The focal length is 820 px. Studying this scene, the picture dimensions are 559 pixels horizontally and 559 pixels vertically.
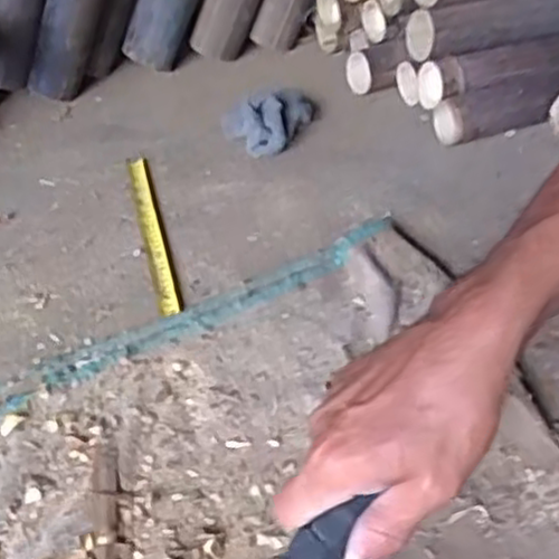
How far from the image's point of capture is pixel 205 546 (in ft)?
1.94

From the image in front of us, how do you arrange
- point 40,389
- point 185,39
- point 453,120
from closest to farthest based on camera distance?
1. point 40,389
2. point 453,120
3. point 185,39

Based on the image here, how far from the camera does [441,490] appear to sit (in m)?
0.40

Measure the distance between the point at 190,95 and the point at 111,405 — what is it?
570 mm

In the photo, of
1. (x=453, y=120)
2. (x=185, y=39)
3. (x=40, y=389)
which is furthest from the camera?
(x=185, y=39)

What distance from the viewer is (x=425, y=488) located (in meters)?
0.40

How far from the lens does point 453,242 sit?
878 mm

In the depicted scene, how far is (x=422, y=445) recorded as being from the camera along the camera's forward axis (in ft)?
1.29

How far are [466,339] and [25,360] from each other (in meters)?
0.47

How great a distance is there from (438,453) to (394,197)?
0.57 meters

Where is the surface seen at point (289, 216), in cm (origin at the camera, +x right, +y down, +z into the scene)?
(0.7, -6.7, 90.1)

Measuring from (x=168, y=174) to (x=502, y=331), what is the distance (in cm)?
64.6

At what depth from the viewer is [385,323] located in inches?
30.60

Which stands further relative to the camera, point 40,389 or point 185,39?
point 185,39

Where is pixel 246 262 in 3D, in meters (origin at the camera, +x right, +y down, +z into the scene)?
(-0.036, -0.017, 0.856)

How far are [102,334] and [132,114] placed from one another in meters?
0.42

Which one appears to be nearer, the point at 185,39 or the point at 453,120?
the point at 453,120

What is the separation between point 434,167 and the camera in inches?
38.70

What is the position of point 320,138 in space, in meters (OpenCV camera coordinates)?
(0.046, -0.172, 1.038)

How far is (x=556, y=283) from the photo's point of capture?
418 mm

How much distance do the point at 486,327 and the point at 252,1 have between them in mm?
856

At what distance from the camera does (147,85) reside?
1146 millimetres

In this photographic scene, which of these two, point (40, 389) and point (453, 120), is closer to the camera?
point (40, 389)
